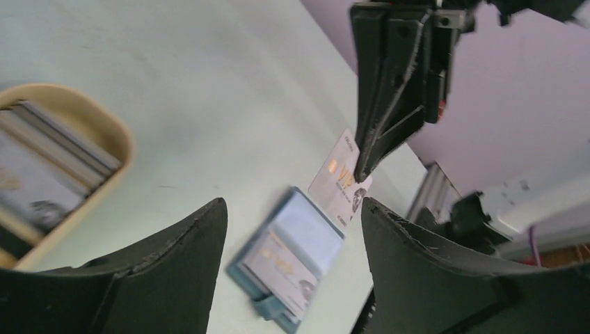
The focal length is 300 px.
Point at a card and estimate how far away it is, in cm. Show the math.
Location: (273, 264)
Endpoints: (257, 247), (310, 301)
Size in the image = sqrt((310 - 257)^2 + (301 - 247)^2) = 76 px
Real size ≈ 8.8 cm
Distance from the camera = focal length * real size / size in the image = 300 * 8.8 / 76 = 34.7 cm
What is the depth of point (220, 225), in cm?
13.5
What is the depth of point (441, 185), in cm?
75.4
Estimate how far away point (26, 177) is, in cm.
21.4
